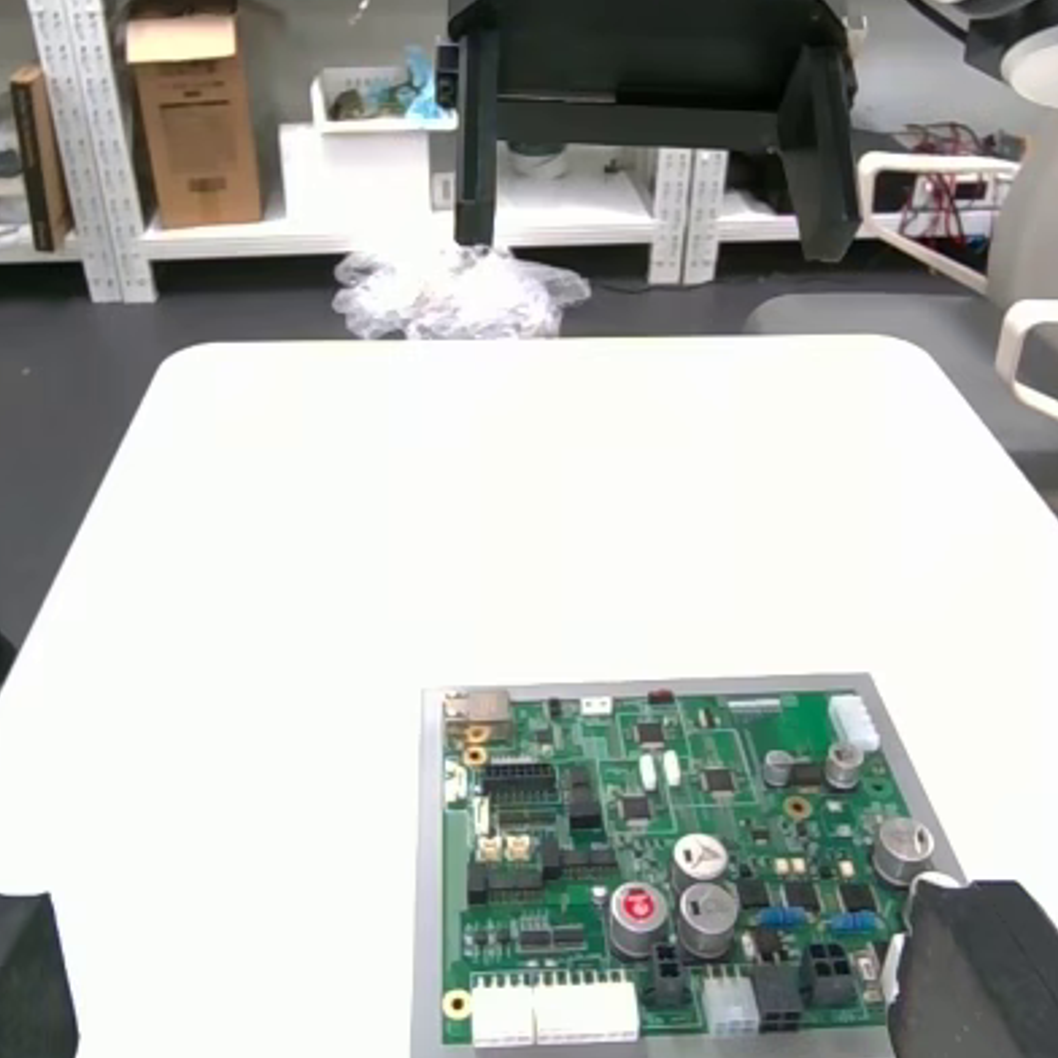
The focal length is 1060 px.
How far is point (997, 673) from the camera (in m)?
0.664
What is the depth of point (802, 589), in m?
0.730
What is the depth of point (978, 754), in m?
0.607
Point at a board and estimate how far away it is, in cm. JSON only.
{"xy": [538, 829], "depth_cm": 39.3}
